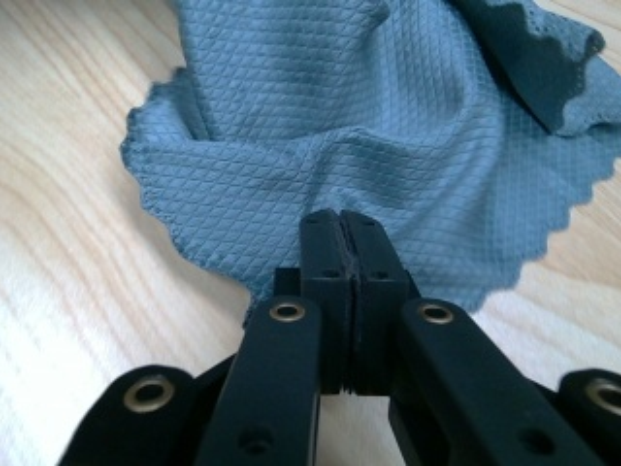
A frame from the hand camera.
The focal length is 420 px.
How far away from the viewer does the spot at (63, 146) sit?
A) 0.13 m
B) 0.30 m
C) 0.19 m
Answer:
A
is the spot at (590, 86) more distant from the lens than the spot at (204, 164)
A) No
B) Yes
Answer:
B
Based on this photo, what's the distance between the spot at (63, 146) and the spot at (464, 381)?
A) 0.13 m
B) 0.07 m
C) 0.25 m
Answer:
A
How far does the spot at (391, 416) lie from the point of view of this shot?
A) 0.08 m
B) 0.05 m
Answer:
A
